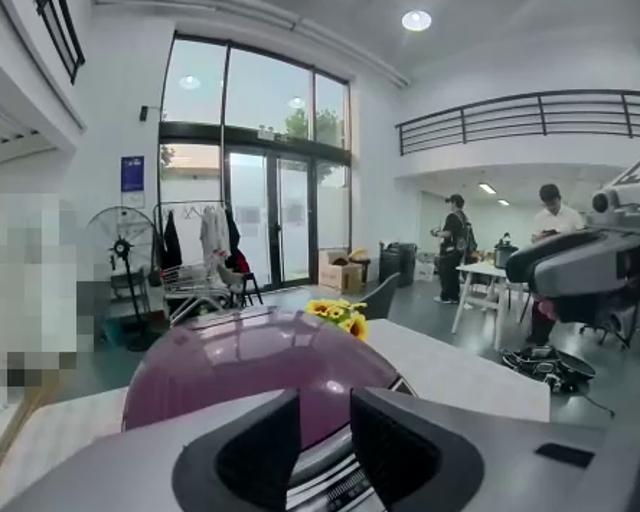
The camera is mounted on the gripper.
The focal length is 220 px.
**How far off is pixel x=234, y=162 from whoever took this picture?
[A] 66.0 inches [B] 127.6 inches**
B

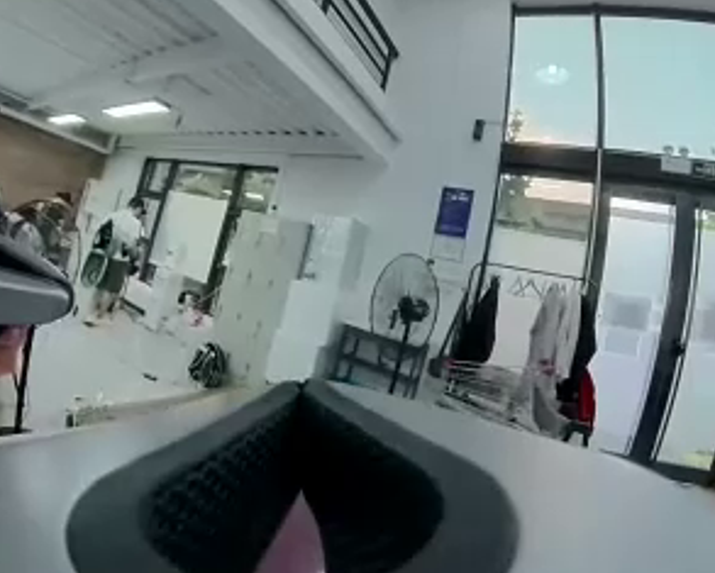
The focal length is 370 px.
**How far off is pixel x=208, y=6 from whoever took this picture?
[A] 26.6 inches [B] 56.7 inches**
B

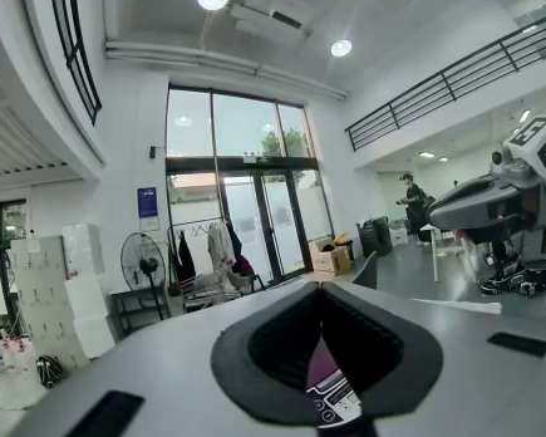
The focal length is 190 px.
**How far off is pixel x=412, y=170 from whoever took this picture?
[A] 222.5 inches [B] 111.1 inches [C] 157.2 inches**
A

